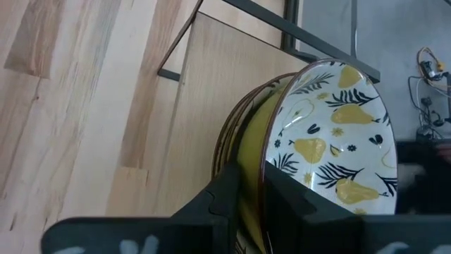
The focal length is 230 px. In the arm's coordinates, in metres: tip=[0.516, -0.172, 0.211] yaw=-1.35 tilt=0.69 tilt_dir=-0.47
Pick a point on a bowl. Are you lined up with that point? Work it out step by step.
Bowl: at (318, 130)
Going straight down, the gripper lands at: (196, 165)
Offset right in the picture ≈ 0.072 m
Offset up in the picture ≈ 0.025 m
Picture right, in the arm's axes = (cos(yaw), sin(yaw)) = (cos(-1.35), sin(-1.35)) = (0.219, -0.976)
Picture up, in the arm's axes = (-sin(yaw), cos(yaw)) = (0.976, 0.219)
Move = offset right × picture right + offset up × picture up = 0.072 × (0.219, -0.976) + 0.025 × (0.976, 0.219) = (0.040, -0.065) m
Goal = tip + move = (0.516, -0.172) + (0.040, -0.065) = (0.556, -0.237) m
Length of the move = √(0.040² + (-0.065)²) = 0.076 m
Lined up (within 0.02 m)? 0.076 ≥ 0.02, so no
